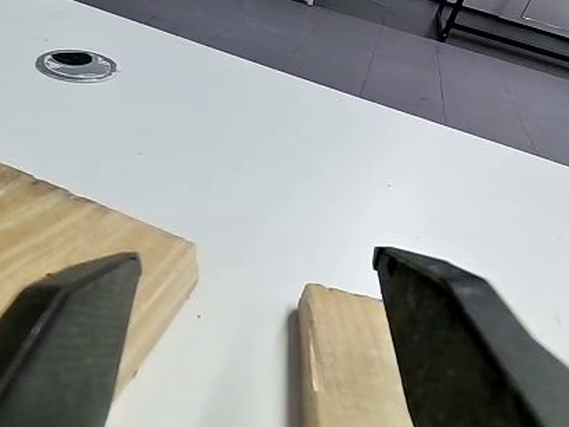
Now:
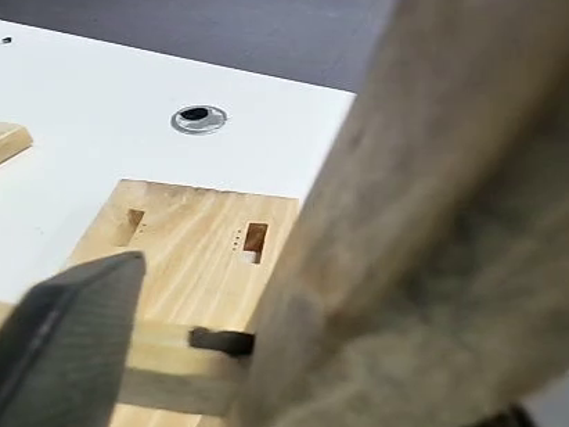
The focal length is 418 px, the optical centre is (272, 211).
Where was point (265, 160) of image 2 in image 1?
[141, 130]
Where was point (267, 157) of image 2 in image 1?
[145, 127]
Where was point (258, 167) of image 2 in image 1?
[129, 136]
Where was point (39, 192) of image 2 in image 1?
out of view
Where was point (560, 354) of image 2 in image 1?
on the gripper
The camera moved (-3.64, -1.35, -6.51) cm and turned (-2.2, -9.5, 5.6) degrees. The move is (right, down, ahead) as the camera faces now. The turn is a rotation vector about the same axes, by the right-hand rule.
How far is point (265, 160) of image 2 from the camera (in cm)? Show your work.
Match in image 1: (141, 130)
Lens distortion: small
Corrected for the turn = (141, 130) rotated by (2.2, 9.5, -5.6) degrees = (206, 126)
Disparity in x = 206 - 265 = -59 px
Pixels from centre = 206 - 272 = -66 px
Depth = (focal length * move right - pixels from centre * move ahead) / disparity = (418 * (-3.64) - (-66) * (-6.51)) / (-59) = (-1521.52 - 429.66) / (-59) = -1951.18 / (-59) = 33.1 cm
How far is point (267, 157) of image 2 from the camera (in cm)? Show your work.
Match in image 1: (145, 127)
Lens distortion: small
Corrected for the turn = (145, 127) rotated by (2.2, 9.5, -5.6) degrees = (209, 123)
Disparity in x = 209 - 267 = -58 px
Pixels from centre = 209 - 272 = -63 px
Depth = (focal length * move right - pixels from centre * move ahead) / disparity = (418 * (-3.64) - (-63) * (-6.51)) / (-58) = (-1521.52 - 410.13) / (-58) = -1931.65 / (-58) = 33.3 cm
